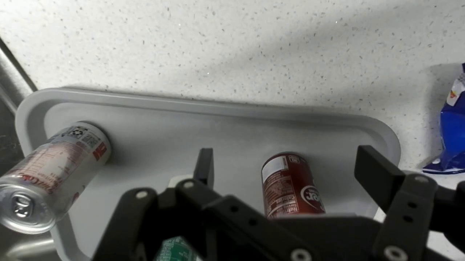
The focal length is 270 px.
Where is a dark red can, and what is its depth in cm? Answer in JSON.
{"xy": [290, 188], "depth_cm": 25.0}
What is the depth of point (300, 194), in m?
0.24
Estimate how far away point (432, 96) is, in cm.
27.2
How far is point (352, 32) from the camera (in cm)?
24.6
